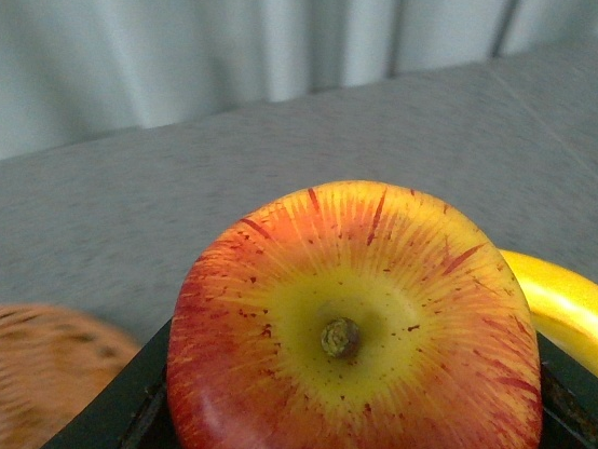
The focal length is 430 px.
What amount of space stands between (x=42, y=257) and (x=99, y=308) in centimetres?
6.5

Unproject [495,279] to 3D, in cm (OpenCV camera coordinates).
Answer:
(3.2, 0.9, 7.0)

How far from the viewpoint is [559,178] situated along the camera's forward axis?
33.6 cm

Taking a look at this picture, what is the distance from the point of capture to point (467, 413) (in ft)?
0.20

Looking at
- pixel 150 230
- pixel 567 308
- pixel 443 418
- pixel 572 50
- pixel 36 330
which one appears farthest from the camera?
pixel 572 50

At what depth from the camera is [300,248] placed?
74mm

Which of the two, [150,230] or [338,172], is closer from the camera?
[150,230]

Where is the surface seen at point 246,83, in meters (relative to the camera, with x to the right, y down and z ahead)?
(-0.050, -0.135, 0.410)

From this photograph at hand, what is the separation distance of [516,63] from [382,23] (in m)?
0.16

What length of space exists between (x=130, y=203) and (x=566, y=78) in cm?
42.0

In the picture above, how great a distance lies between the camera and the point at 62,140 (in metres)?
0.39

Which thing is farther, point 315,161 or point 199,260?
point 315,161

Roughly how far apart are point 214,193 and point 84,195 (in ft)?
0.33

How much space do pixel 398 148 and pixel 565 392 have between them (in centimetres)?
30.7

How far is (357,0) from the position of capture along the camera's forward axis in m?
0.36

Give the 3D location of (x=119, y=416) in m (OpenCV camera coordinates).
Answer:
(-0.027, 0.029, 0.064)

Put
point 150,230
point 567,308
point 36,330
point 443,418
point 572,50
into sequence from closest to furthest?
1. point 443,418
2. point 36,330
3. point 567,308
4. point 150,230
5. point 572,50

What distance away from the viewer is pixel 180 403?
0.07 m

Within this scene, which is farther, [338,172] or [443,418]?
[338,172]

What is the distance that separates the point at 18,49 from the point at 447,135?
1.152 ft

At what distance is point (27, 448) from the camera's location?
0.21 m

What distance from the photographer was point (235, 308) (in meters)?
0.07

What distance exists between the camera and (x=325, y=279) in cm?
7.3
